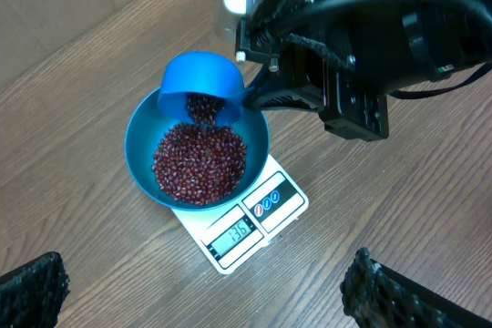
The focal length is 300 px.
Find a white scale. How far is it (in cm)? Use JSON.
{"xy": [234, 229], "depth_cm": 38.7}
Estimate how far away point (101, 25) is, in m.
0.54
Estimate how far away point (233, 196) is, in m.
0.36
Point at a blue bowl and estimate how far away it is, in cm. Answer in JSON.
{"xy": [151, 122], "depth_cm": 38.2}
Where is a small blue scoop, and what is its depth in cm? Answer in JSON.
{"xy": [200, 72], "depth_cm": 26.1}
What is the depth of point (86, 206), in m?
0.43
